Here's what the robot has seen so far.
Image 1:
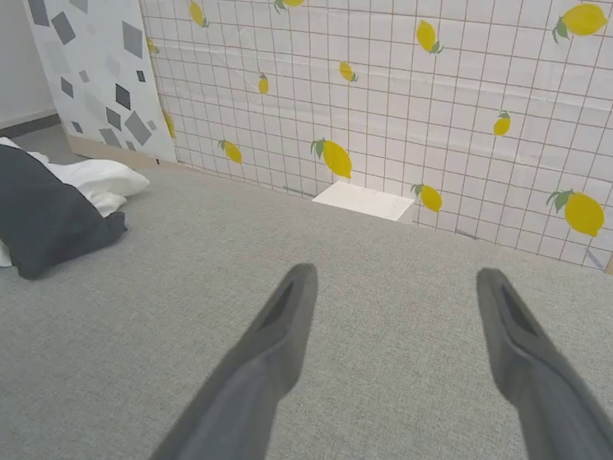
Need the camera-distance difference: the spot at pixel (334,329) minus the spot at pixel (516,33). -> -40 cm
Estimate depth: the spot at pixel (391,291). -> 33 cm
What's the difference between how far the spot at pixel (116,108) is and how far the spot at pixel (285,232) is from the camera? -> 99 cm
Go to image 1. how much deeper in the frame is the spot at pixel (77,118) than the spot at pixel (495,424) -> 135 cm
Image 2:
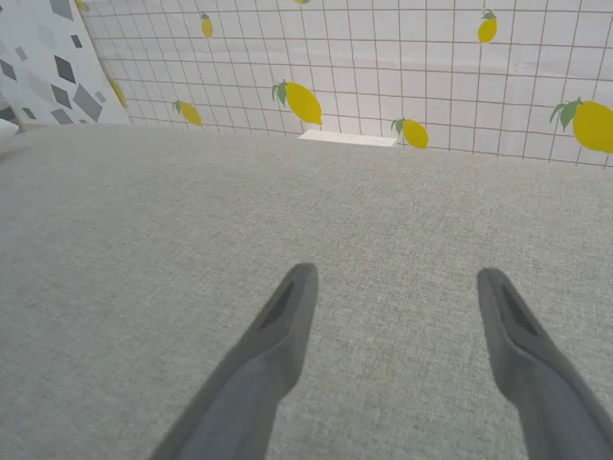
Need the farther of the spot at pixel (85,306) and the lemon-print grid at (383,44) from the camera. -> the lemon-print grid at (383,44)
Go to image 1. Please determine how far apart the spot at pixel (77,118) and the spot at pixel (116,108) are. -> 24 cm
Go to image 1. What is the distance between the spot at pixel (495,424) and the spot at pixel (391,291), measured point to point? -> 14 cm
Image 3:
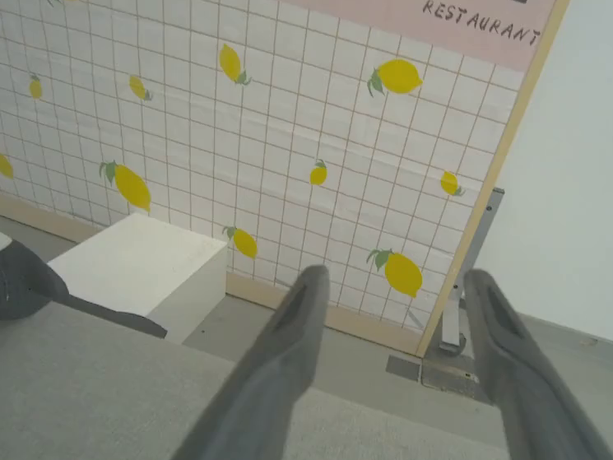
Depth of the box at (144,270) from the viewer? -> 81 cm
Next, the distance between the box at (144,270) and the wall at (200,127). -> 29 cm
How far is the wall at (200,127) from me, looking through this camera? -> 81 cm
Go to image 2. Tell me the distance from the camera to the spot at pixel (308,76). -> 88 cm
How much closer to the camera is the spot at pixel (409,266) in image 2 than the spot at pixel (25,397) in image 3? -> 13 cm
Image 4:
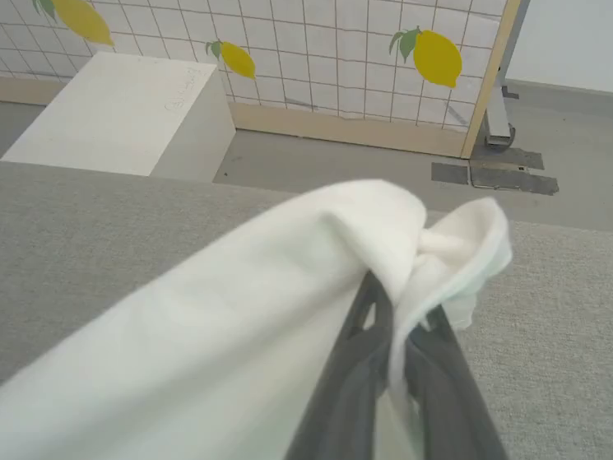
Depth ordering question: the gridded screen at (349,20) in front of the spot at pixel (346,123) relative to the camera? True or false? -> true
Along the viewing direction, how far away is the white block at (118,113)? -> 69 cm
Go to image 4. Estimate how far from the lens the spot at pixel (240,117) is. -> 84 cm
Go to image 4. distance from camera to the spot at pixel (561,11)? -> 68 cm
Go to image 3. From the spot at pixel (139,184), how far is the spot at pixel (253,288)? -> 32 cm
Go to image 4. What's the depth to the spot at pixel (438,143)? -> 77 cm
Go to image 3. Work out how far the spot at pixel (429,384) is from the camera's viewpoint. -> 81 cm
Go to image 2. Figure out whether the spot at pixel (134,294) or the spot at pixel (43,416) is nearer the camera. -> the spot at pixel (43,416)
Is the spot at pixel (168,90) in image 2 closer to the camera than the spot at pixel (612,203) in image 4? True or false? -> false
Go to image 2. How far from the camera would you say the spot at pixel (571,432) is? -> 6 cm
